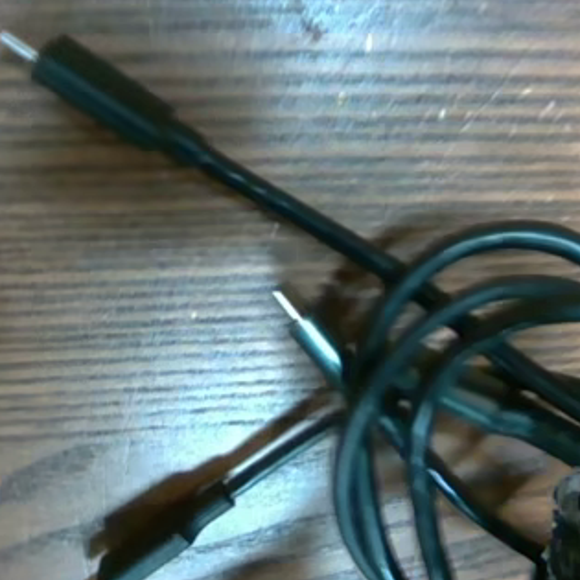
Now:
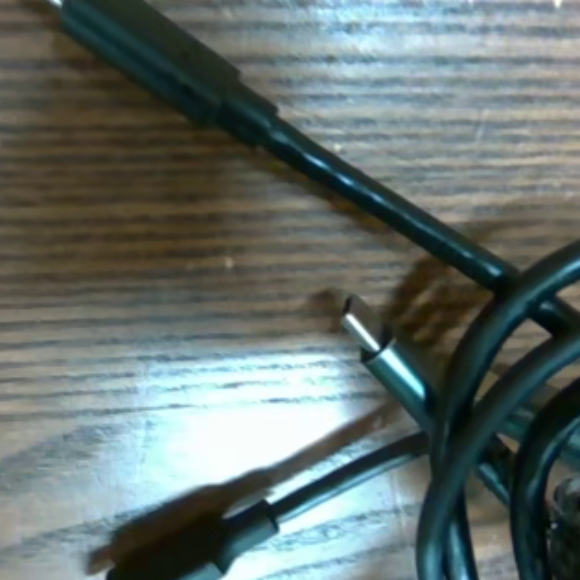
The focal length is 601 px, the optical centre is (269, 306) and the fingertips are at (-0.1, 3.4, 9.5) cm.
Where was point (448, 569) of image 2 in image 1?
[357, 499]
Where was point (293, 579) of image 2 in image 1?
[248, 545]
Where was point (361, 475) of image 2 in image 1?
[295, 449]
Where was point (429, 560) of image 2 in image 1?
[341, 491]
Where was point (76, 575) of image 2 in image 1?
[74, 566]
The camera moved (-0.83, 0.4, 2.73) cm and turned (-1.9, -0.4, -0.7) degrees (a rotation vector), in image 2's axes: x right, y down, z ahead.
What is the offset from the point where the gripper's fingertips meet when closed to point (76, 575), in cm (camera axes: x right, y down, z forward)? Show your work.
In image 1: (74, 566)
Lens distortion: small
Without the rotation = (74, 566) rotated by (1.9, 0.4, 0.7) degrees = (78, 540)
Shift in y = 540 - 575 = -35 px
Pixels from centre = 540 - 306 = 234 px
Depth = (focal length · move down - pixels from centre · move ahead) / shift = (601 · 0.4 - 234 · 2.73) / (-35) = (240.4 - 638.82) / (-35) = -398.42 / (-35) = 11.4 cm
Right of the camera = (x - centre x) · depth / focal length = (76 - 269) · 11.4 / 601 = -3.7 cm
Down from the camera = (y - centre y) · depth / focal length = (575 - 306) · 11.4 / 601 = 5.1 cm
Offset = (right, down, depth) - fingertips = (-3.7, 5.1, 11.4) - (-0.1, 3.4, 9.5) = (-3.6, 1.7, 1.9) cm
If I closed now, would that point be between the fingertips? no
